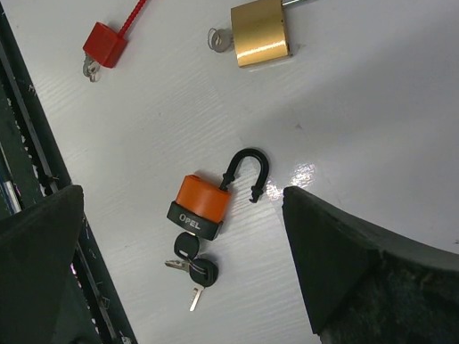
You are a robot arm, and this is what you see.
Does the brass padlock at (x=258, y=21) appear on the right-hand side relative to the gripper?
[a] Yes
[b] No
a
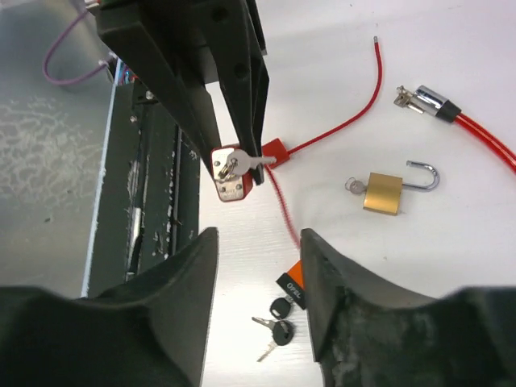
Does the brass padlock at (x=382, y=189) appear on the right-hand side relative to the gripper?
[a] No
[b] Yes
b
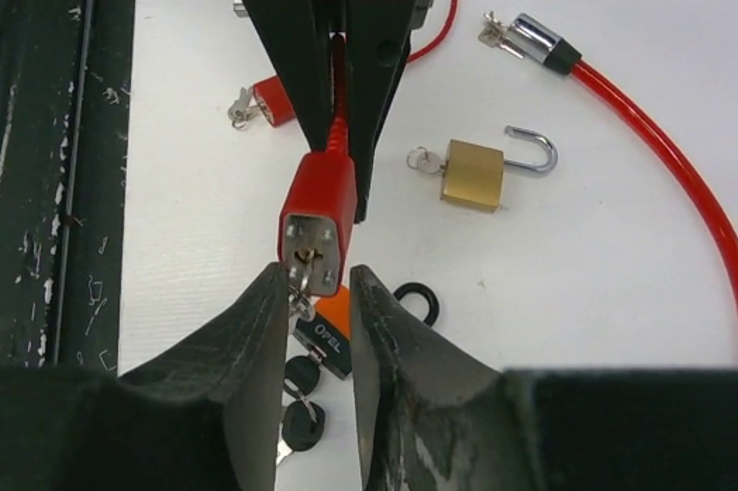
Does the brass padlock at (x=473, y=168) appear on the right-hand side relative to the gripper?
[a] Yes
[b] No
a
